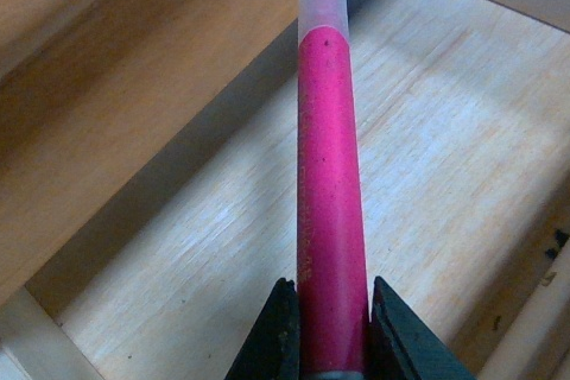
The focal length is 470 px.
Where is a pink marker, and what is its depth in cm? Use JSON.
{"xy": [331, 278], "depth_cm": 9.4}
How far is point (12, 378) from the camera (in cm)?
18.2
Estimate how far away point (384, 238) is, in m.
0.261
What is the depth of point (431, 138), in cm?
28.3
